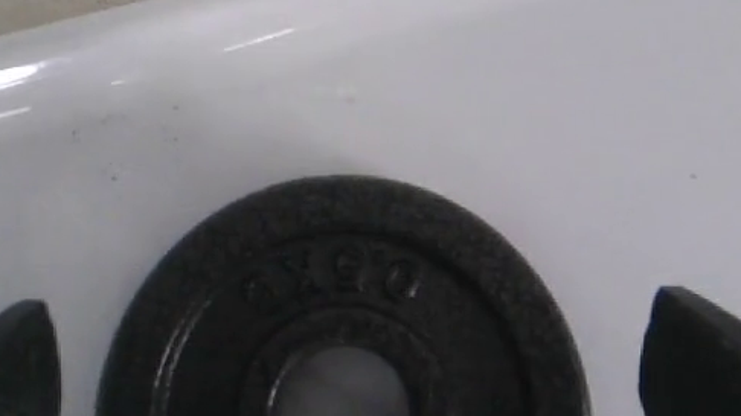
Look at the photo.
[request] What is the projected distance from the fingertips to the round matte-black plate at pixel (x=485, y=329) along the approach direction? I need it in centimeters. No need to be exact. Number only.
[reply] 2
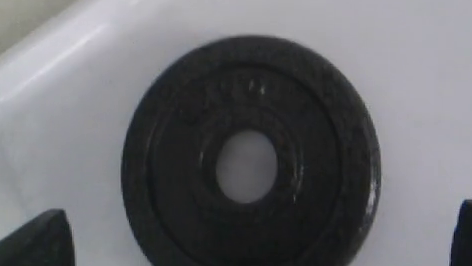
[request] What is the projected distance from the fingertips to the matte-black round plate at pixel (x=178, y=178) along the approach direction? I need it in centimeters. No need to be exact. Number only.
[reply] 5
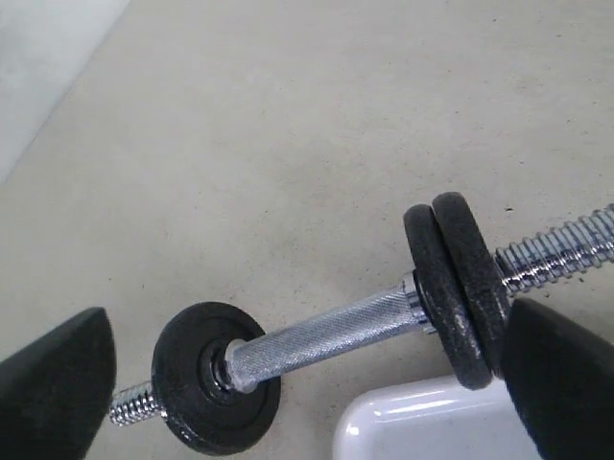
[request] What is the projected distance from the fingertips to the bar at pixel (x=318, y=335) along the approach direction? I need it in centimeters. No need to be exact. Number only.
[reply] 8
